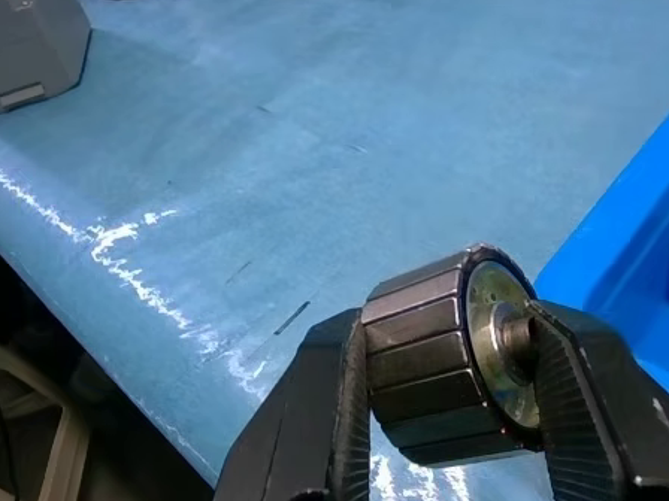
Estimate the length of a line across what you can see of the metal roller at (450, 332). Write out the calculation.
Real span: about 3.3 cm
Endpoints: (442, 259), (465, 461)
Span in the image = sqrt((465 - 442)^2 + (461 - 259)^2) = 203 px
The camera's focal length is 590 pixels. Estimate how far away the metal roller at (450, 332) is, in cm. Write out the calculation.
Distance = focal length * real span / span in the image = 590 * 3.3 / 203 = 9.6 cm
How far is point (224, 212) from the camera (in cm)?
27.2
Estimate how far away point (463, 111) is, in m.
0.291
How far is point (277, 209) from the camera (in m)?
0.266
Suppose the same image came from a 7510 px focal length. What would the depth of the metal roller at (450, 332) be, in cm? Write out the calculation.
Distance = focal length * real span / span in the image = 7510 * 3.3 / 203 = 122.1 cm
